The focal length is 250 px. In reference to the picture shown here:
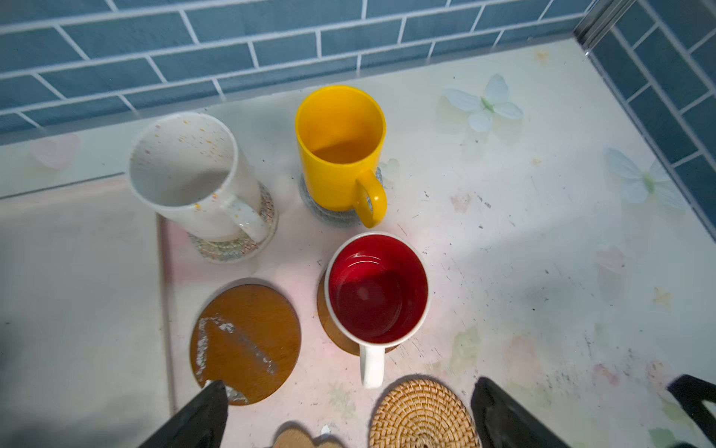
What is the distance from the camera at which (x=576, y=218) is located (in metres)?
0.33

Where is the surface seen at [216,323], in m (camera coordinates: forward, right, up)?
(0.257, -0.136, -0.075)

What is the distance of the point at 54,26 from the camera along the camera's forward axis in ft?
0.85

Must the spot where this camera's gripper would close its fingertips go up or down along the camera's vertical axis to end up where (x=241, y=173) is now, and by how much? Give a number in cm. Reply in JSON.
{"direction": "up", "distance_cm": 10.7}

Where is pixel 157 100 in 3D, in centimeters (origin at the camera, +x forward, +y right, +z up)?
(35.8, -27.3, 19.1)

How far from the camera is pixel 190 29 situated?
29.5cm

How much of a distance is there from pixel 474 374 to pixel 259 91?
0.44 meters

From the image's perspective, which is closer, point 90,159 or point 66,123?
point 90,159

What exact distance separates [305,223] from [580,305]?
340 mm

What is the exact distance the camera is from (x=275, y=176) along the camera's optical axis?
0.32 meters

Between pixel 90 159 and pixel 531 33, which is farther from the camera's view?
pixel 531 33

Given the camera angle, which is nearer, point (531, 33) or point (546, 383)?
point (546, 383)

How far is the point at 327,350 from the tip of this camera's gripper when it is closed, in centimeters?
18.2

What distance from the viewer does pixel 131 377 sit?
0.814 feet

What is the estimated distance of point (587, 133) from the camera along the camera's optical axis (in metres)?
0.37

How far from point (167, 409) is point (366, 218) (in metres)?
0.26

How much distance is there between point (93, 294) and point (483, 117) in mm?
531

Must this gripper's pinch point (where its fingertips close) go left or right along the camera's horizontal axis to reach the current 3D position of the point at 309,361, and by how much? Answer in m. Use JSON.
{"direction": "left", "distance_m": 0.041}

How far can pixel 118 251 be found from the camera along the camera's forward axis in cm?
28.3

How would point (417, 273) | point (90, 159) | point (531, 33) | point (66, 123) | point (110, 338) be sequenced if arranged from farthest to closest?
point (531, 33) → point (66, 123) → point (90, 159) → point (110, 338) → point (417, 273)

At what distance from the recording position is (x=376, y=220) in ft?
0.76

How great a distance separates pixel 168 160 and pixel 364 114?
190 mm

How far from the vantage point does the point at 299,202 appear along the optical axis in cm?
31.2

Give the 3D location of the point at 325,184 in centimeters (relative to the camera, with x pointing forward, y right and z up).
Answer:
(23.7, -2.2, 5.1)

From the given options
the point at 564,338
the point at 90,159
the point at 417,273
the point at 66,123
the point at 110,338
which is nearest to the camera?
the point at 417,273

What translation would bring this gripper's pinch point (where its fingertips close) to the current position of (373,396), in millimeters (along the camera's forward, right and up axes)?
(162, 26, -94)

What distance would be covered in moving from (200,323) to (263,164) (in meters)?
0.19
